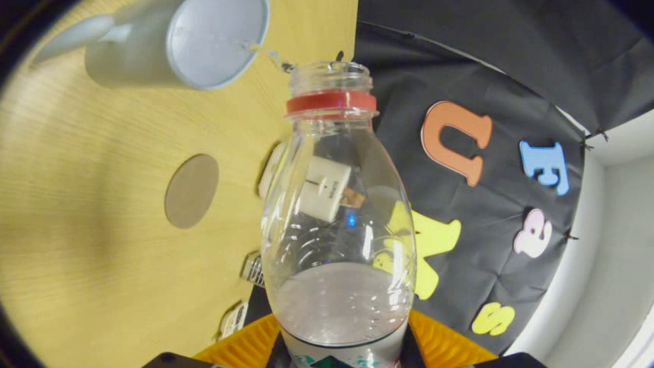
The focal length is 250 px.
Going straight from the spot at (x=176, y=364) to the round brown coaster at (x=191, y=190) covers 26 centimeters.
The distance from the camera to the round brown coaster at (x=191, y=190) is 28 centimeters.
Given the spot at (x=301, y=215) and the spot at (x=514, y=167), the farther one from the lens is the spot at (x=514, y=167).
The black booth wall at (x=499, y=80) lies at roughly 91 centimeters from the camera.
The estimated depth of the spot at (x=510, y=151) from the camera is 91 centimeters.
